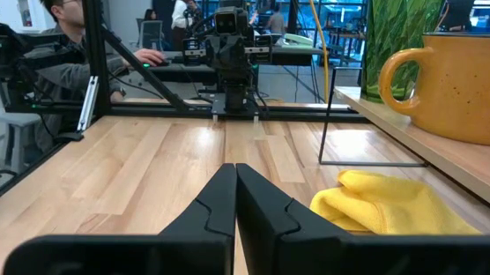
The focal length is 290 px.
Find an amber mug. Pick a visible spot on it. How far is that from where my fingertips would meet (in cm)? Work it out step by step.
Where the fingertips would meet: pixel (238, 174), depth ≈ 10.9 cm
Amber mug: pixel (449, 108), depth ≈ 26.7 cm
Ahead = object depth - fingertip depth = 26.7 - 10.9 = 15.8 cm
Right of the fingertips ≈ 21.4 cm
Down from the fingertips ≈ -3.5 cm
Total distance = sqrt(ahead^2 + right^2 + down^2) = sqrt(15.8^2 + 21.4^2 + (-3.5)^2) = 26.8 cm
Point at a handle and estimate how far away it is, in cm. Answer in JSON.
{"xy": [413, 54], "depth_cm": 28.0}
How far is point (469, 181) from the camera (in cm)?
21.2
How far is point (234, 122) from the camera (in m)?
0.739
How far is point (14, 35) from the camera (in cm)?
73.8
